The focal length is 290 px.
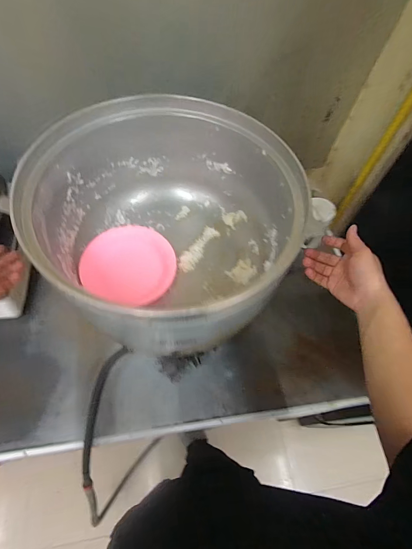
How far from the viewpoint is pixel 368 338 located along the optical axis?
1.457 feet

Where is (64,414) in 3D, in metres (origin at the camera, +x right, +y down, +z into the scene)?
(-0.336, 0.332, 0.647)

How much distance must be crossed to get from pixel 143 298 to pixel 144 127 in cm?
36.3

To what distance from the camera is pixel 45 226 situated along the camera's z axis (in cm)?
49.9

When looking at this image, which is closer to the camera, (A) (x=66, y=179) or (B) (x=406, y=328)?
(B) (x=406, y=328)

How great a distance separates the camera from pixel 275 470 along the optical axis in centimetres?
63.9

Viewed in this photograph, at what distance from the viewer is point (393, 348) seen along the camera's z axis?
416mm

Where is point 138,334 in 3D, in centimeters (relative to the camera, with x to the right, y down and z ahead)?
(-14.5, 12.9, 60.1)

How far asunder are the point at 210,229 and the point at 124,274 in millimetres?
236

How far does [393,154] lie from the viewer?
747mm

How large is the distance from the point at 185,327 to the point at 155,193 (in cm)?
33.7

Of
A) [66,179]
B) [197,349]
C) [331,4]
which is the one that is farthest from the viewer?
[331,4]

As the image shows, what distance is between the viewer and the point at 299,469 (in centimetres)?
61.7

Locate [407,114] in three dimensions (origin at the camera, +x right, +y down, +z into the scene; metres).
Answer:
(0.455, -0.359, 0.683)

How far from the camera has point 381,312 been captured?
1.412 feet

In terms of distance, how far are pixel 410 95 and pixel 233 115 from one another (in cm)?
40.1

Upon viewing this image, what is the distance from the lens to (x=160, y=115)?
62.5cm

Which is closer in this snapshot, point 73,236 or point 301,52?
point 73,236

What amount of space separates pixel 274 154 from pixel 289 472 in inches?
27.12

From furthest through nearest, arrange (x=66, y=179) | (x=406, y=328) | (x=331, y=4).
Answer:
(x=331, y=4) → (x=66, y=179) → (x=406, y=328)

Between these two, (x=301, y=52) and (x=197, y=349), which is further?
(x=301, y=52)

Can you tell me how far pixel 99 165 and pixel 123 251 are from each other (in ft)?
0.637

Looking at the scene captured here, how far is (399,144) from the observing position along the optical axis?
0.728 metres
